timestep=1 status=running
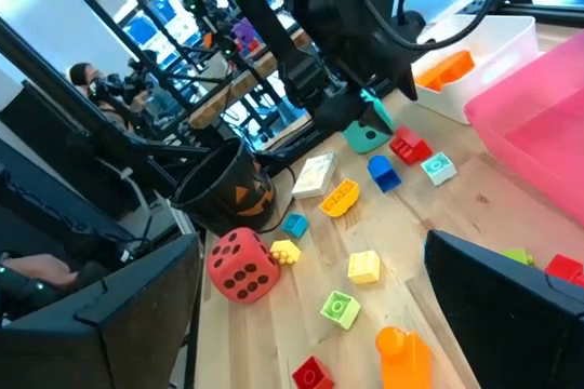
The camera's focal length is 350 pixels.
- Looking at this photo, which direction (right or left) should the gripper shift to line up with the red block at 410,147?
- right
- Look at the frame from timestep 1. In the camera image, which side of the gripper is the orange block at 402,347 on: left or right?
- right
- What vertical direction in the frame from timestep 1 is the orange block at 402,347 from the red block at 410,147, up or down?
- down
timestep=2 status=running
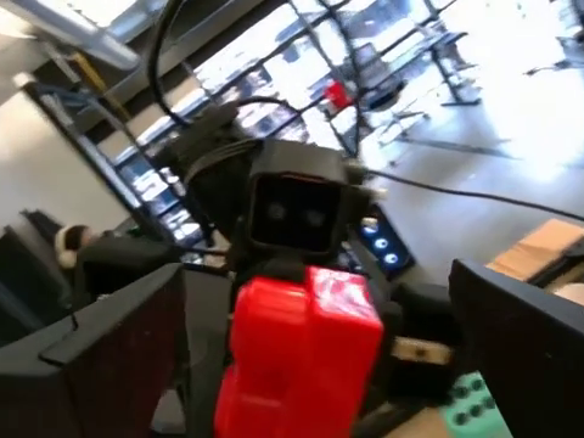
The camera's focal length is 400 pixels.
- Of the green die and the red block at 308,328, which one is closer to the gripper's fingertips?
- the red block
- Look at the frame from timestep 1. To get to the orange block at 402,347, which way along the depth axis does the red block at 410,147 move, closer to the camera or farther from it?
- closer
